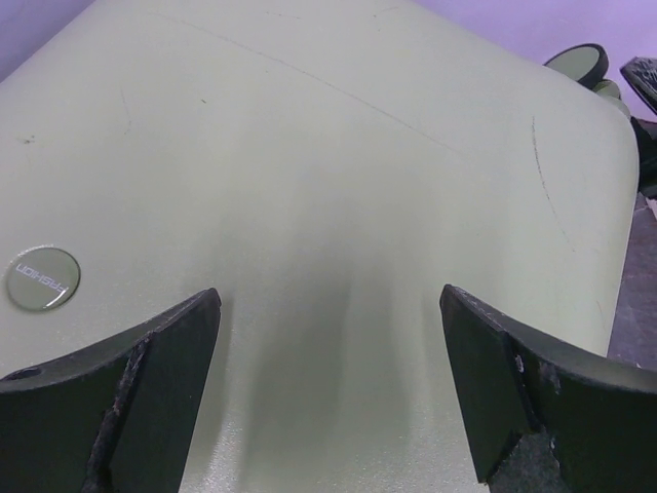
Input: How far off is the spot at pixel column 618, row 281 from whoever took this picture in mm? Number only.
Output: 220
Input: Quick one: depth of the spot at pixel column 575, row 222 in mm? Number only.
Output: 223
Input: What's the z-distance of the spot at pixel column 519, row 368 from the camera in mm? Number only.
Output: 87
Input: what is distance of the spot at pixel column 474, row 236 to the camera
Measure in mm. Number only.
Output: 208
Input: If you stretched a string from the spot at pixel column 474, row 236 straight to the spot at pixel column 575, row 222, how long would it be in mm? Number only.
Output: 64
